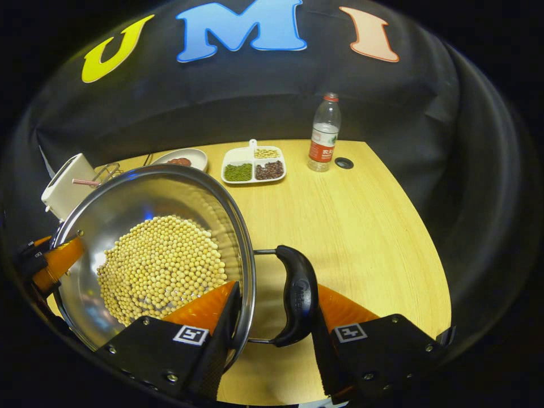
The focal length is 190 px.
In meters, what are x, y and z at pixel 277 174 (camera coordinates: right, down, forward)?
(0.013, -0.079, 0.417)

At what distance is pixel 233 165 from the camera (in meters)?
0.456

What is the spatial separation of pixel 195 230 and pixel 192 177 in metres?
0.072

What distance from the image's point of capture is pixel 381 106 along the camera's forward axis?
0.431m

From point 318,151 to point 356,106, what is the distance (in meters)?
0.260

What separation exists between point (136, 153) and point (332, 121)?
26.41 inches

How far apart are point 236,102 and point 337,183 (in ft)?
1.241

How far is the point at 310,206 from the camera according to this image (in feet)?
1.207

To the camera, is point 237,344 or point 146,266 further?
point 146,266

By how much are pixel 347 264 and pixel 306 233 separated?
0.097m

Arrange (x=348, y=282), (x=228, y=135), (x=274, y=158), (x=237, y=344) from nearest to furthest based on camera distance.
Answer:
(x=237, y=344), (x=348, y=282), (x=274, y=158), (x=228, y=135)

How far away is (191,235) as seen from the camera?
0.641 ft

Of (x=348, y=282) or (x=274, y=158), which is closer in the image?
(x=348, y=282)

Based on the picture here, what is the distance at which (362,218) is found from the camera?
13.41 inches

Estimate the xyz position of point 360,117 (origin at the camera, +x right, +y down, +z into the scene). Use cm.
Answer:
(28.8, -32.1, 48.0)

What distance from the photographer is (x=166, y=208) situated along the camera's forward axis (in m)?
0.208

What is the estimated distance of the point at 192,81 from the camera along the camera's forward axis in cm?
35.9

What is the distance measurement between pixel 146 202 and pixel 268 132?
45.5cm

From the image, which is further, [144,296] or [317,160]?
[317,160]

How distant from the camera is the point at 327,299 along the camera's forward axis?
3.97 inches

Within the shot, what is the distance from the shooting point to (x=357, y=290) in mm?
238

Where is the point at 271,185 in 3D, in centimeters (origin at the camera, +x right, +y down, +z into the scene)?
(0.0, -5.0, 41.8)

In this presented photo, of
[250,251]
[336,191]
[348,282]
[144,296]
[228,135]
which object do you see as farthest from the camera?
[228,135]
